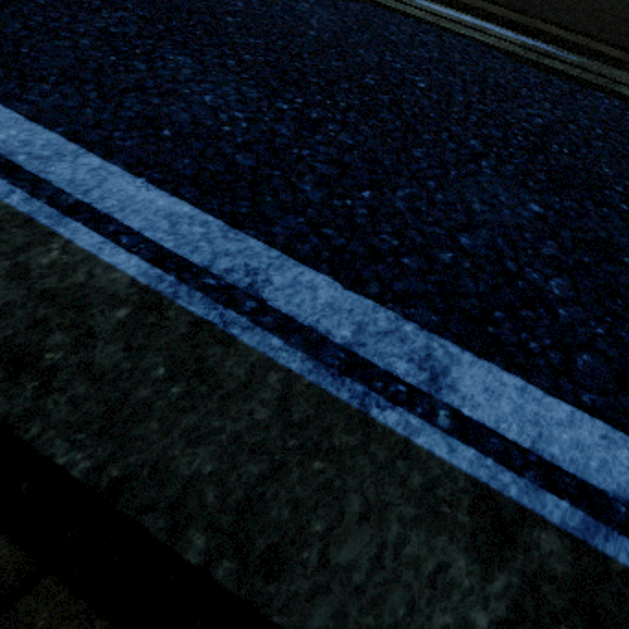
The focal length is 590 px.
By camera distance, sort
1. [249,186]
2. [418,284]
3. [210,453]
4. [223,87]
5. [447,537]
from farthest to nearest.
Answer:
1. [223,87]
2. [249,186]
3. [418,284]
4. [210,453]
5. [447,537]

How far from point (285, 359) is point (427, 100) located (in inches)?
69.0

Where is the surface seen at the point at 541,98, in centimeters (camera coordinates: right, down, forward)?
(120, -114, 287)

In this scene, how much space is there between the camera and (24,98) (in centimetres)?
192

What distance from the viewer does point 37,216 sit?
59.3 inches

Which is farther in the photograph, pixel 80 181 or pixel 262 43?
pixel 262 43

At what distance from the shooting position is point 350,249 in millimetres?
1614

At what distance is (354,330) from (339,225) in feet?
1.39

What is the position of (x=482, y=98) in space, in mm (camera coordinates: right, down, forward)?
(830, -1065, 2708)

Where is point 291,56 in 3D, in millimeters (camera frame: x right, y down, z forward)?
(-106, -1216, 2652)

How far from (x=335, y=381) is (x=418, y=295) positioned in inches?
15.1

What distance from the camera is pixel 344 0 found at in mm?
3595

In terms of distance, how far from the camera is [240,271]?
1.47 m

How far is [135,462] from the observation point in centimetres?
111

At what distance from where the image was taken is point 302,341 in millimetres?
1335

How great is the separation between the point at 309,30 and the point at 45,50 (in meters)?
1.36

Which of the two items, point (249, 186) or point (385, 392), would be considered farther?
point (249, 186)

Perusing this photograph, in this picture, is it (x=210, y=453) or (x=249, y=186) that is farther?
(x=249, y=186)

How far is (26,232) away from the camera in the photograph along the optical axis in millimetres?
1455

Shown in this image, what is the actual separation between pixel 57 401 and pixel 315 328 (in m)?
0.52

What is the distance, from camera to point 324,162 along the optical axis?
1.95 meters

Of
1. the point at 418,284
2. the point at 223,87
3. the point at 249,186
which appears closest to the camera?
the point at 418,284

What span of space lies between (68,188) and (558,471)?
137 centimetres
